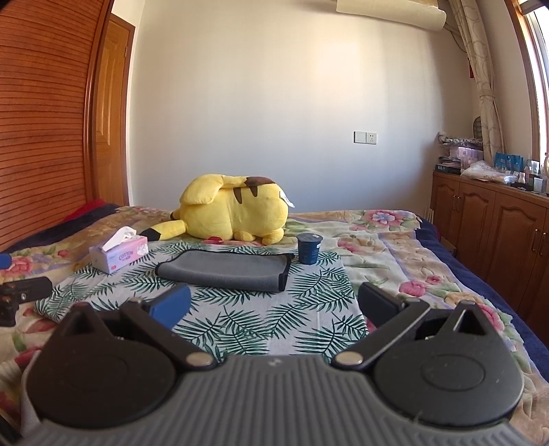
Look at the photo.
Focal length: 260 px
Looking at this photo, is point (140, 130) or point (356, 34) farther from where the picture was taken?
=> point (140, 130)
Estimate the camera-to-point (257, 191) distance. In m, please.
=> approximately 0.83 metres
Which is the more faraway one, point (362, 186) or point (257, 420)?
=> point (362, 186)
